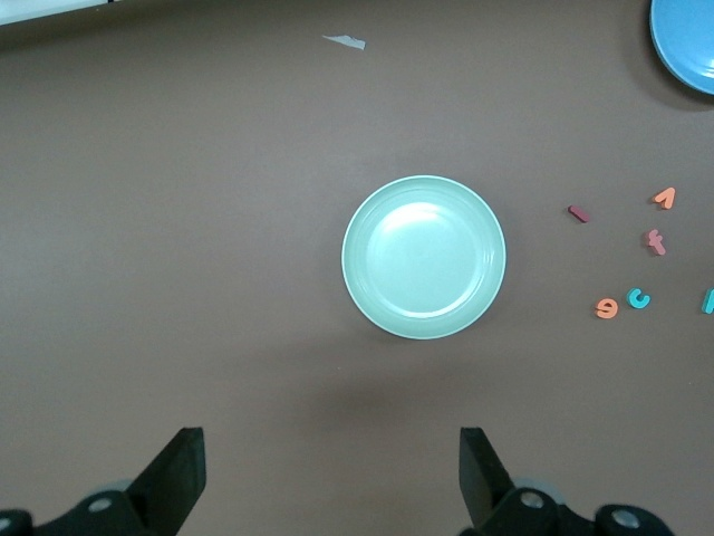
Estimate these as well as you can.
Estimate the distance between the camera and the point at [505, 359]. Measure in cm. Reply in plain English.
Somewhere near 54.9 centimetres.
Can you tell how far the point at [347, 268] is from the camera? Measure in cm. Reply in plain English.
The point at [347, 268] sits about 52.5 centimetres away.
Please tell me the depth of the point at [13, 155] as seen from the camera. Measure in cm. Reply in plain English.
Looks like 55.1 centimetres.
